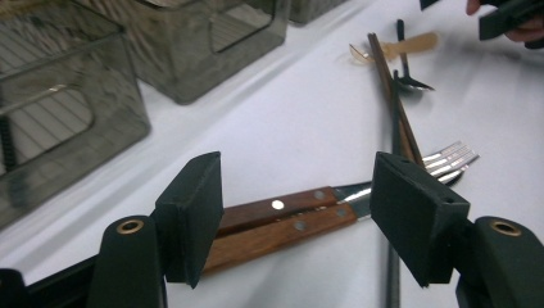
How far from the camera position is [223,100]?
0.234 m

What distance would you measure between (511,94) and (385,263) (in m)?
0.251

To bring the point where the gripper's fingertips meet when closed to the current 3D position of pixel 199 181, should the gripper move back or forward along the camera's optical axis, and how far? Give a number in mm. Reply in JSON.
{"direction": "back", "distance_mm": 35}

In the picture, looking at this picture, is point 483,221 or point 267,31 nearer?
point 483,221

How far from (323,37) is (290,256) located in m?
0.259

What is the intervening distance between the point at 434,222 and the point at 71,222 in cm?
17.8

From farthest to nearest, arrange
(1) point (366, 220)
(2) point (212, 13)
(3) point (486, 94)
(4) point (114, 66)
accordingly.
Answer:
(3) point (486, 94) → (2) point (212, 13) → (1) point (366, 220) → (4) point (114, 66)

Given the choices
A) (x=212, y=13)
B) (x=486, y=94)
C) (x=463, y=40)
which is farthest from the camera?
(x=463, y=40)

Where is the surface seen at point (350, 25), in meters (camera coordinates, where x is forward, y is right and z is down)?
(0.350, 0.099, -0.163)

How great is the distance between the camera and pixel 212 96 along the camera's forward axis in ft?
0.773

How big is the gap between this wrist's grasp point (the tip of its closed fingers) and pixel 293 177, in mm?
77

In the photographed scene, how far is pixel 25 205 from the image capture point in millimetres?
151

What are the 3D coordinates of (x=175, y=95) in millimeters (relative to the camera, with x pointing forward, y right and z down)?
(221, -77, -46)

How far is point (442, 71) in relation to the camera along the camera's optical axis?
0.299 m

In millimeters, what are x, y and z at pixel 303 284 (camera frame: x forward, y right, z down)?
(146, 16, 69)

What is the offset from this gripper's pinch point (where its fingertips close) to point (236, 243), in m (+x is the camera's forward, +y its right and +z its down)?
(0.030, -0.028, 0.039)

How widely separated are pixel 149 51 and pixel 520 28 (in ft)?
1.190

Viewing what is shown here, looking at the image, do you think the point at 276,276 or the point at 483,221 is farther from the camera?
the point at 276,276

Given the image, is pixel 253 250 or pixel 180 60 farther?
pixel 180 60

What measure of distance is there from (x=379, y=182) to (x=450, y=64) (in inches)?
11.59

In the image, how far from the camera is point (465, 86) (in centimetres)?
28.4

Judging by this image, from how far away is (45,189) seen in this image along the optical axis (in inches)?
6.14

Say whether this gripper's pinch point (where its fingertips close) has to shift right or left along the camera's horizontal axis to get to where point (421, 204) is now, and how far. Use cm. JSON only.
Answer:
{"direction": "right", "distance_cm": 3.0}

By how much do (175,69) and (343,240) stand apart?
6.41 inches

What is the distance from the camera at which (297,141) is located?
212mm

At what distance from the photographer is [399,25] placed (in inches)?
14.00

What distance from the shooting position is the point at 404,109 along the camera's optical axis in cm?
25.0
